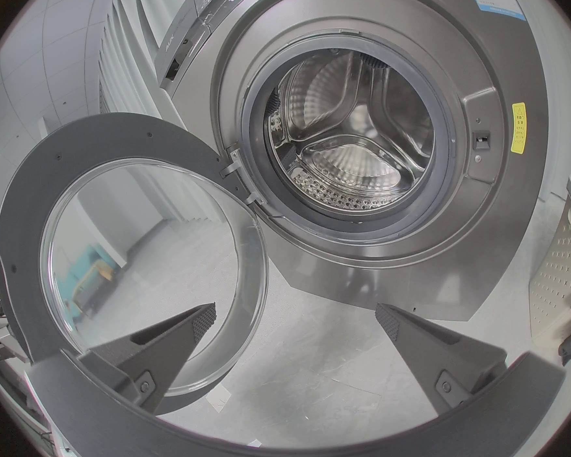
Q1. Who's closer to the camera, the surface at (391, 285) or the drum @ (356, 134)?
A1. surface at (391, 285)

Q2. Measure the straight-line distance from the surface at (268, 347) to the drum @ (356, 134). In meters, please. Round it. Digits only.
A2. 0.71

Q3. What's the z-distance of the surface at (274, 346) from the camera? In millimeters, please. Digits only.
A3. 494

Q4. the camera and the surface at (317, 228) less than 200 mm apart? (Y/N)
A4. N.

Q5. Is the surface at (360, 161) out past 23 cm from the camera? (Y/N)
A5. Y.

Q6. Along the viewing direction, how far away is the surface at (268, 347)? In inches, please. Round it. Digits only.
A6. 20

